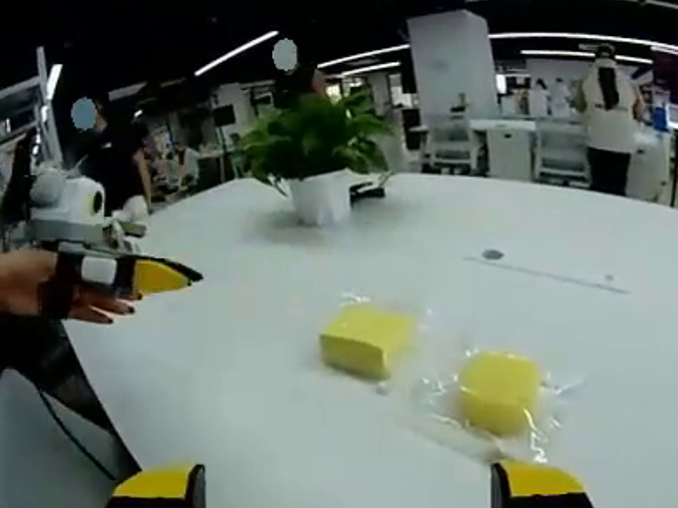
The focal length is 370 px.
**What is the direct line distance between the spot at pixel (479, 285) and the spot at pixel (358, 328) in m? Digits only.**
0.233

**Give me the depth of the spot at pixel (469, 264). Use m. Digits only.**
0.604

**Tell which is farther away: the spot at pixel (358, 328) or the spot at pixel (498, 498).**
spot at pixel (358, 328)

